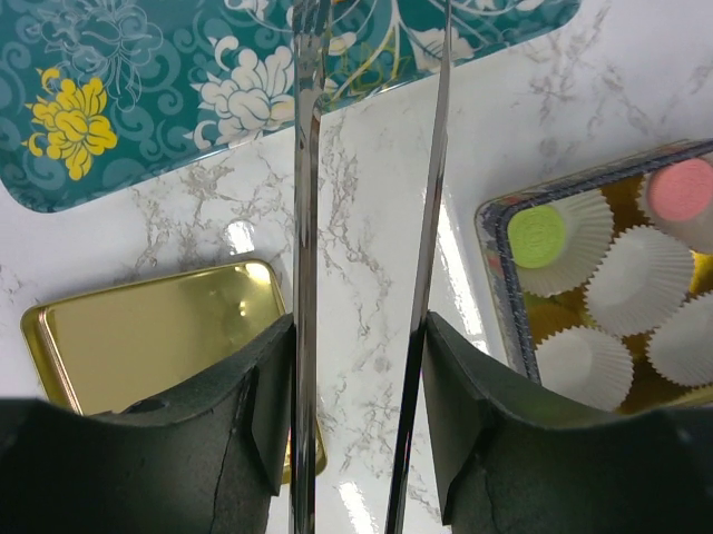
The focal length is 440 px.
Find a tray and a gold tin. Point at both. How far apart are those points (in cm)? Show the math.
Tray: at (123, 91), depth ≈ 26.9 cm
Gold tin: at (113, 347), depth ≈ 30.6 cm
Offset in the image plane ≈ 16.8 cm
Depth offset = 30.6 - 26.9 = 3.7 cm
Distance = √(offset in the image plane² + depth offset²) = √(16.8² + 3.7²) = 17.2 cm
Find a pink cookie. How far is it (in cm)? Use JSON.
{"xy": [680, 195], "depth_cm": 29.7}
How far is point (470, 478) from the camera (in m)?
0.082
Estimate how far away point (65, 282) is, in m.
0.296
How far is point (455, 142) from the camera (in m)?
0.294
